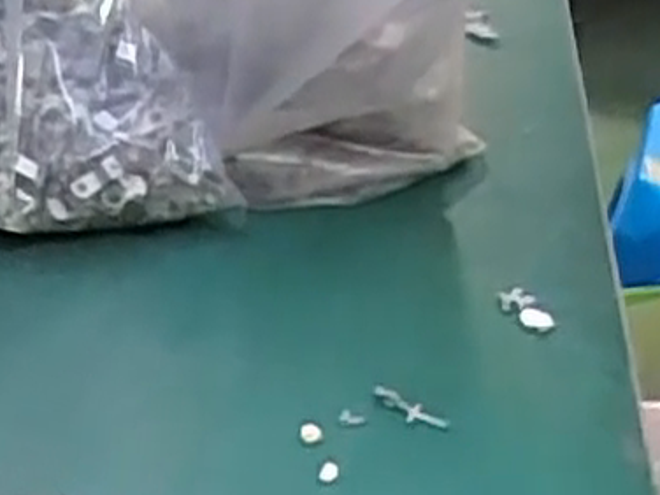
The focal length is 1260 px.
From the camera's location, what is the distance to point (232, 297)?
548mm

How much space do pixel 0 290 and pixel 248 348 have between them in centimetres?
11.0

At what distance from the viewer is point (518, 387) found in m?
0.535

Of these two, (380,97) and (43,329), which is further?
(380,97)

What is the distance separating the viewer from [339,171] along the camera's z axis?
0.634 meters

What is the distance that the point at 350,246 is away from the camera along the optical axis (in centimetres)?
60.5

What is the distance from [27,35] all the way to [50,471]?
8.39 inches

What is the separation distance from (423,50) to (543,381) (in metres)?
0.166

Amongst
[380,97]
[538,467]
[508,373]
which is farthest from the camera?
[380,97]

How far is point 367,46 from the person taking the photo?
0.594 metres

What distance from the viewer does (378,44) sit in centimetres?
59.9

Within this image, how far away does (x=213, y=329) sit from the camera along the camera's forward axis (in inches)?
20.73

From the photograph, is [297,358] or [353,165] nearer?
[297,358]

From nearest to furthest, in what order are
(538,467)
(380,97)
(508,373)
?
(538,467)
(508,373)
(380,97)

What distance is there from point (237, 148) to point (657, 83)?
1.858 metres

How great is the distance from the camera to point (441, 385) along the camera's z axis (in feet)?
1.711

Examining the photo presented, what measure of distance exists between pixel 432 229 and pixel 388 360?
120mm

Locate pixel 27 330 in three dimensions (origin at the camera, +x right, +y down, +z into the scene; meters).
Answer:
(-0.123, 0.034, 0.510)

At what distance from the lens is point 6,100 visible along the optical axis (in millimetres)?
552

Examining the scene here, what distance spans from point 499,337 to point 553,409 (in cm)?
5.0

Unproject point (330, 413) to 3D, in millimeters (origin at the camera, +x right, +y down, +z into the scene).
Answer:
(0, 63, 497)

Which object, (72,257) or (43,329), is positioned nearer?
(43,329)

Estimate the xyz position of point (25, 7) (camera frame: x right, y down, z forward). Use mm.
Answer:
(-139, -109, 563)
